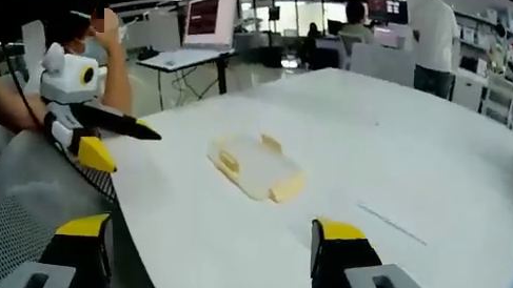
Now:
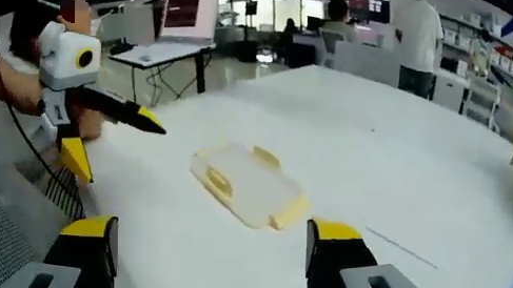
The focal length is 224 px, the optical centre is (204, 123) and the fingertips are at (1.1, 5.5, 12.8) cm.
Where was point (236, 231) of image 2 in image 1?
[241, 203]
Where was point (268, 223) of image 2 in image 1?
[268, 196]
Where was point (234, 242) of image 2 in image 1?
[238, 209]
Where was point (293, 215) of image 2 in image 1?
[291, 190]
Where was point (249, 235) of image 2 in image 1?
[252, 206]
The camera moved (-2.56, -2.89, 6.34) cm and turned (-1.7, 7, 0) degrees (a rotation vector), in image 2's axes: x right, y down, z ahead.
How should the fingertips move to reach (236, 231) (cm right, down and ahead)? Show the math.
Match in image 1: (241, 203)
Lens distortion: too large to triangulate
Depth ≈ 25.0 cm
Right of the camera ≈ 4.0 cm
Down from the camera ≈ 13.4 cm
Offset = (right, down, depth) − fingertips = (4.0, 13.4, 25.0) − (1.1, 5.5, 12.8) = (2.9, 7.9, 12.2) cm
Between the fingers? no
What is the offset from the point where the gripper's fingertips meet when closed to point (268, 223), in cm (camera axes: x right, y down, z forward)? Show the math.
Match in image 1: (268, 196)
Lens distortion: too large to triangulate
Depth ≈ 25.6 cm
Right of the camera ≈ 8.1 cm
Down from the camera ≈ 12.8 cm
Offset = (right, down, depth) − fingertips = (8.1, 12.8, 25.6) − (1.1, 5.5, 12.8) = (7.0, 7.3, 12.8) cm
Between the fingers? no
